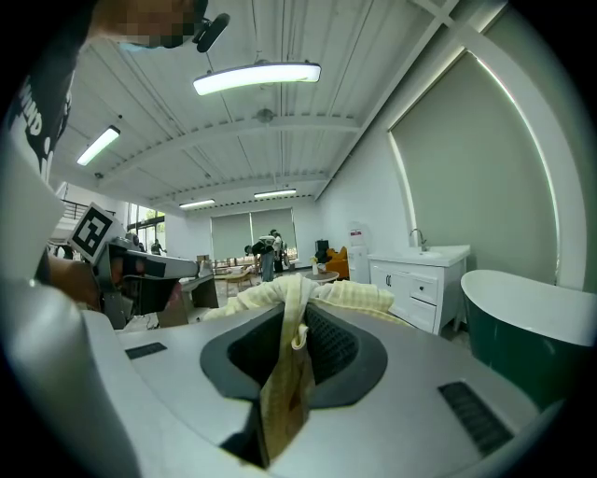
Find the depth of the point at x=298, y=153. roughly 2.71 meters
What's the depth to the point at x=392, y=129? roughly 1.53 meters
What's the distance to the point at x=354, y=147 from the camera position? roughly 2.46 meters
